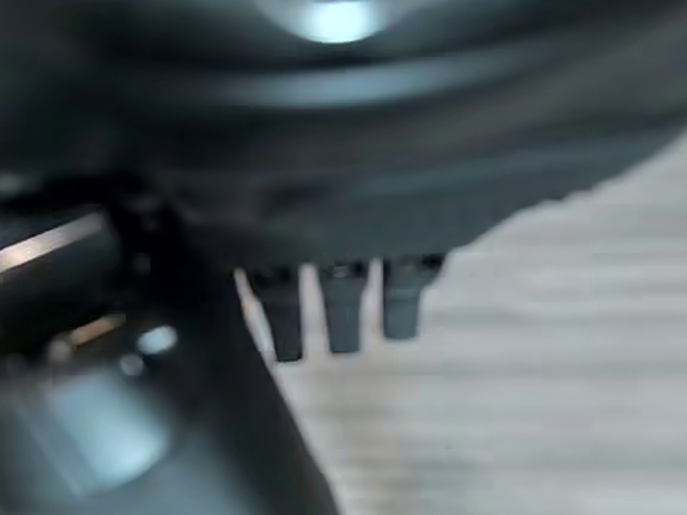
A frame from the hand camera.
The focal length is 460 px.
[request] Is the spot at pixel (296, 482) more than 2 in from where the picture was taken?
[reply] Yes
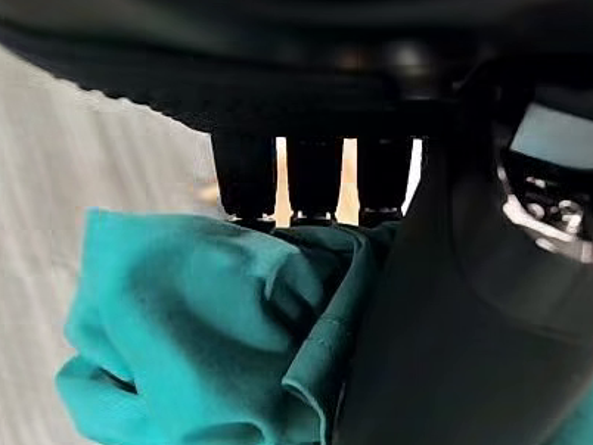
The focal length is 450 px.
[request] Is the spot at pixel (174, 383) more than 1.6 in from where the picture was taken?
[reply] Yes
